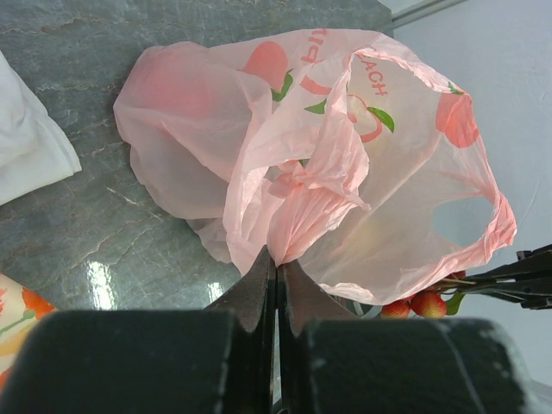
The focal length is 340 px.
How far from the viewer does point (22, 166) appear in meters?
0.26

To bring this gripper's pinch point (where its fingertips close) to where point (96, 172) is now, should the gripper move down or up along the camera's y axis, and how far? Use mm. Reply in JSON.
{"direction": "up", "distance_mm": 52}

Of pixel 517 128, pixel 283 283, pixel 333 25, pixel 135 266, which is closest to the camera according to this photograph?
pixel 283 283

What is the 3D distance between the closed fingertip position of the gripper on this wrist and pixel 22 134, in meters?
0.24

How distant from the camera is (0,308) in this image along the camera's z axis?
8.89 inches

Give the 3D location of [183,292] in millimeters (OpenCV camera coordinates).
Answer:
(-110, 95, 379)

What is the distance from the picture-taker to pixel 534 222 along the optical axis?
0.75 meters

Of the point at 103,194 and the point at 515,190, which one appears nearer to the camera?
the point at 103,194

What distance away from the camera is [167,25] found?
376 millimetres

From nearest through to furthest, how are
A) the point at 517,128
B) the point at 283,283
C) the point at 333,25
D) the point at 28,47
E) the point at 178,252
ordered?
the point at 283,283 → the point at 28,47 → the point at 178,252 → the point at 333,25 → the point at 517,128

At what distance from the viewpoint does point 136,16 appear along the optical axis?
349 mm

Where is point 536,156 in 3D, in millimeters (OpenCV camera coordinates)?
(562, -113, 733)

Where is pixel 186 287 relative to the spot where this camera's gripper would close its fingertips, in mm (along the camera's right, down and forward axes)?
(-105, 71, 233)

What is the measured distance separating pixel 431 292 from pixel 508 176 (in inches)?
18.46

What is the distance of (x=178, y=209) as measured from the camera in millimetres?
356

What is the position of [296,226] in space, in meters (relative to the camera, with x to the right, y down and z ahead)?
(0.006, 0.007, 0.123)

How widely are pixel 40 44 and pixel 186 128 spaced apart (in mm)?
142

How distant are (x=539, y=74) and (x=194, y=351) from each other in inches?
36.41

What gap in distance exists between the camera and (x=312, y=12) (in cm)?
58.8

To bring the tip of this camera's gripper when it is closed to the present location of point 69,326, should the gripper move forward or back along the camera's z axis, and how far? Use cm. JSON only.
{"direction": "back", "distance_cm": 11.7}

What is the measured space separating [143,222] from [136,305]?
84 mm

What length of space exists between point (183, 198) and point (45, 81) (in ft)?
0.51

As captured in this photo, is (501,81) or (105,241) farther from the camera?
(501,81)

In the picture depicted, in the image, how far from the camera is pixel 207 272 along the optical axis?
0.41 meters

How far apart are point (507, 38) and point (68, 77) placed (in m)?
0.85

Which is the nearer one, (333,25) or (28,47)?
(28,47)

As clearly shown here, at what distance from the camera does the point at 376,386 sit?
2.9 centimetres
